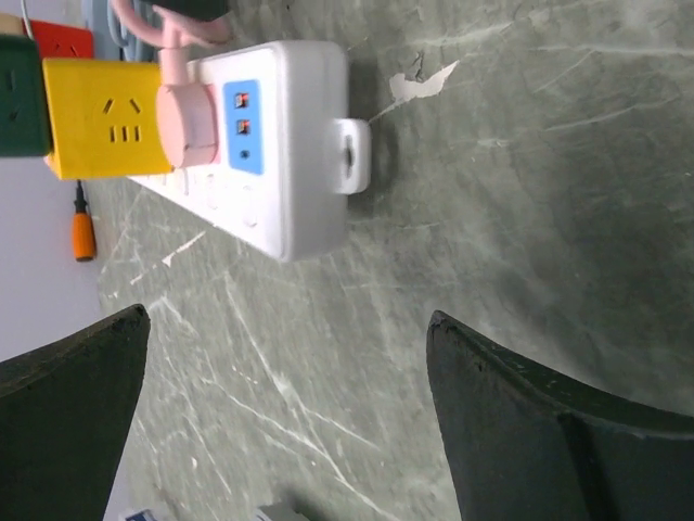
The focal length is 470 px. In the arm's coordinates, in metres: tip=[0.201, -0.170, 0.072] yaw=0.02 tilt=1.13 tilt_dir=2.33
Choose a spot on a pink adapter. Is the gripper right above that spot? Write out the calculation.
Pink adapter: at (184, 105)
Going straight down, the gripper lands at: (424, 294)
Offset right in the picture ≈ -0.072 m
Offset up in the picture ≈ 0.074 m
Picture right, in the arm's axes = (cos(yaw), sin(yaw)) = (cos(0.02), sin(0.02)) = (1.000, 0.020)
Picture up, in the arm's axes = (-sin(yaw), cos(yaw)) = (-0.020, 1.000)
Move = offset right * picture right + offset up * picture up = -0.072 * (1.000, 0.020) + 0.074 * (-0.020, 1.000) = (-0.073, 0.073) m
Target = tip + move = (0.201, -0.170) + (-0.073, 0.073) = (0.128, -0.097) m
Length of the move = sqrt((-0.073)^2 + 0.073^2) = 0.103 m
Lined up (within 0.02 m)? 0.103 >= 0.02, so no
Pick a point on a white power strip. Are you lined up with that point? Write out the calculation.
White power strip: at (271, 190)
Going straight down, the gripper lands at: (424, 294)
Offset right in the picture ≈ -0.026 m
Offset up in the picture ≈ 0.040 m
Picture right, in the arm's axes = (cos(yaw), sin(yaw)) = (cos(0.02), sin(0.02)) = (1.000, 0.020)
Picture up, in the arm's axes = (-sin(yaw), cos(yaw)) = (-0.020, 1.000)
Move = offset right * picture right + offset up * picture up = -0.026 * (1.000, 0.020) + 0.040 * (-0.020, 1.000) = (-0.027, 0.039) m
Target = tip + move = (0.201, -0.170) + (-0.027, 0.039) = (0.174, -0.131) m
Length of the move = sqrt((-0.027)^2 + 0.039^2) = 0.047 m
Lined up (within 0.02 m)? 0.047 >= 0.02, so no
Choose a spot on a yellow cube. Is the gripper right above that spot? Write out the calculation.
Yellow cube: at (102, 91)
Going straight down, the gripper lands at: (424, 294)
Offset right in the picture ≈ -0.140 m
Offset up in the picture ≈ 0.089 m
Picture right, in the arm's axes = (cos(yaw), sin(yaw)) = (cos(0.02), sin(0.02)) = (1.000, 0.020)
Picture up, in the arm's axes = (-sin(yaw), cos(yaw)) = (-0.020, 1.000)
Move = offset right * picture right + offset up * picture up = -0.140 * (1.000, 0.020) + 0.089 * (-0.020, 1.000) = (-0.142, 0.086) m
Target = tip + move = (0.201, -0.170) + (-0.142, 0.086) = (0.059, -0.084) m
Length of the move = sqrt((-0.142)^2 + 0.086^2) = 0.166 m
Lined up (within 0.02 m)? 0.166 >= 0.02, so no
